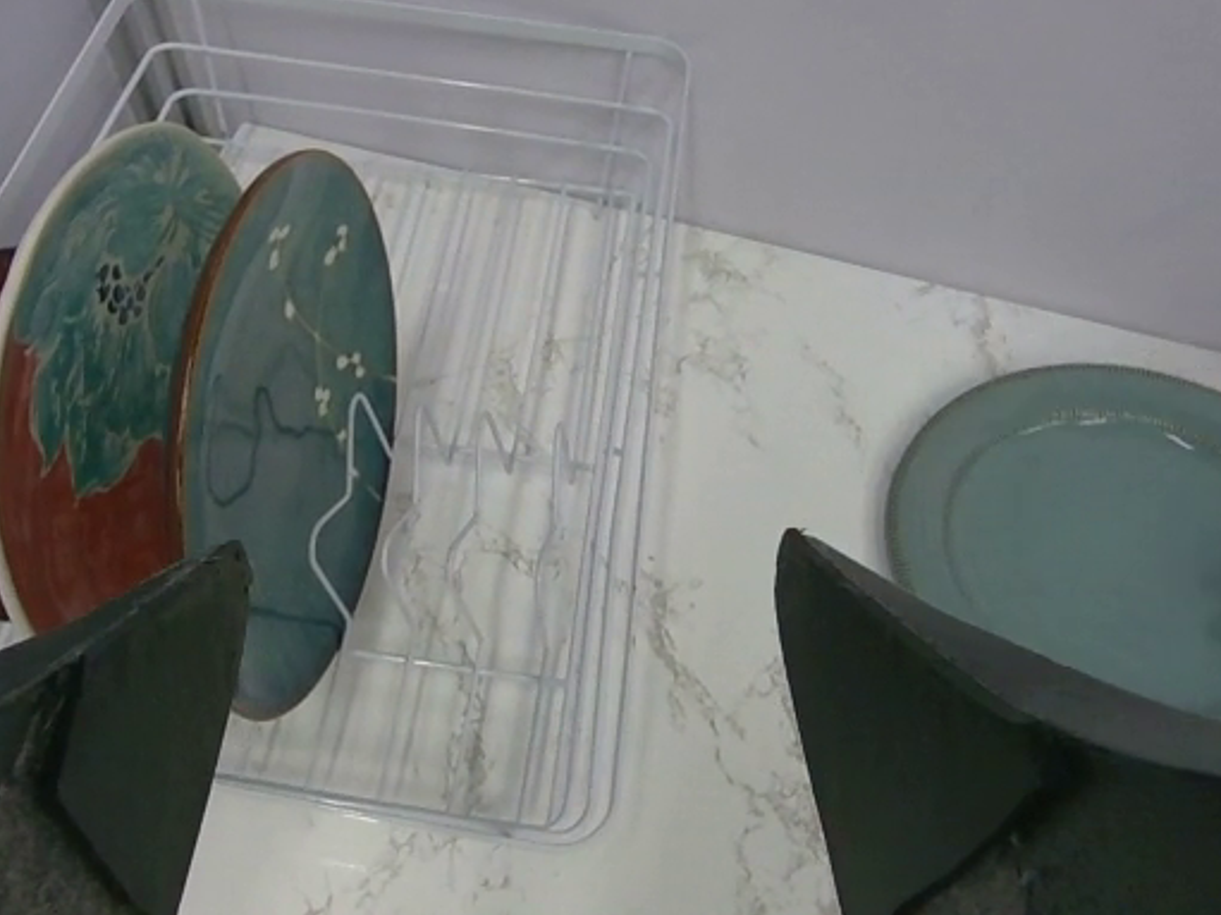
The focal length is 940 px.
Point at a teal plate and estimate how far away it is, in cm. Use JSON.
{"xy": [292, 323], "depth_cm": 35.4}
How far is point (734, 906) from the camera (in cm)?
39.4
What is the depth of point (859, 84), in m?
0.469
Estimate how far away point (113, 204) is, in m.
0.328
